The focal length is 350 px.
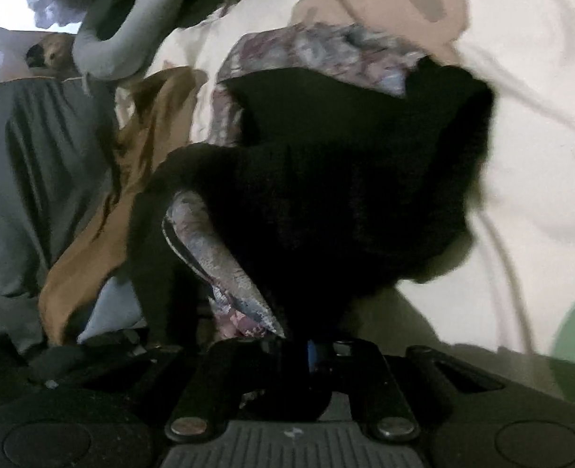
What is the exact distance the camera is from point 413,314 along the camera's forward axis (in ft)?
0.620

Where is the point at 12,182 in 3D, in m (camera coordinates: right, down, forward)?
(-0.596, -0.115, 0.582)

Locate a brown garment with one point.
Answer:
(107, 234)

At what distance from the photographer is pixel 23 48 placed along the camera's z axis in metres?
0.569

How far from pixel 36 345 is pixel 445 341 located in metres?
0.844

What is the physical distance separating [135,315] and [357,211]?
0.416 metres

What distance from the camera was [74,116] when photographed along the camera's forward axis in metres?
0.605

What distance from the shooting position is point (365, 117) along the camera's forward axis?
20.1 centimetres

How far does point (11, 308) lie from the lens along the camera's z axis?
64.7 cm

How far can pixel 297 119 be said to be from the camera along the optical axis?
0.253m

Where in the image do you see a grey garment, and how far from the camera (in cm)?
[26, 167], 59.1 cm

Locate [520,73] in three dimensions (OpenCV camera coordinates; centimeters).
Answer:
(12.5, -8.7, 14.4)

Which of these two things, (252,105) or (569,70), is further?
(252,105)

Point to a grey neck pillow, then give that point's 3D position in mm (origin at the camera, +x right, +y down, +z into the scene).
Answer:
(134,30), at (-264, -351, 491)

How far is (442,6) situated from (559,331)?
8.15 inches

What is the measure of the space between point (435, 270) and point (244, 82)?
0.242m

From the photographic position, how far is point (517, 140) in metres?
0.148

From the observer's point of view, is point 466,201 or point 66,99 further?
point 66,99

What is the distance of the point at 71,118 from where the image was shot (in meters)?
0.605

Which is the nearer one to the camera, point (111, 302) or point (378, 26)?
point (378, 26)

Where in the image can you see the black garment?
(346, 186)
